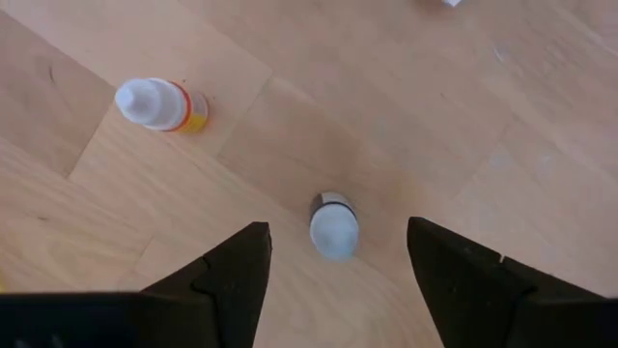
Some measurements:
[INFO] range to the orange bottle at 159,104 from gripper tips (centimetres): 7
